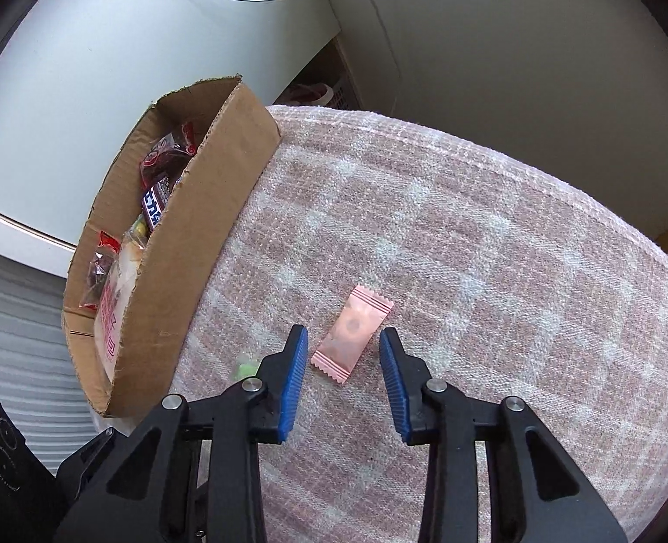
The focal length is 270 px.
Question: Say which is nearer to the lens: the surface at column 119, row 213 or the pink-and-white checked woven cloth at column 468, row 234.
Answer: The pink-and-white checked woven cloth at column 468, row 234 is closer to the camera.

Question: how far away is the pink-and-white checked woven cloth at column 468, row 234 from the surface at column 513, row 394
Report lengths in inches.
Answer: Close to 3.4 inches.

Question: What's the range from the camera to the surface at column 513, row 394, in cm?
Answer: About 10.1 centimetres from the camera.

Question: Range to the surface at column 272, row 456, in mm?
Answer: About 134 millimetres.

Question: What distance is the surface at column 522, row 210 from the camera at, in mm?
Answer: I'd say 119 millimetres.

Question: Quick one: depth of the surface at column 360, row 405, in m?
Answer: Its depth is about 0.126 metres.

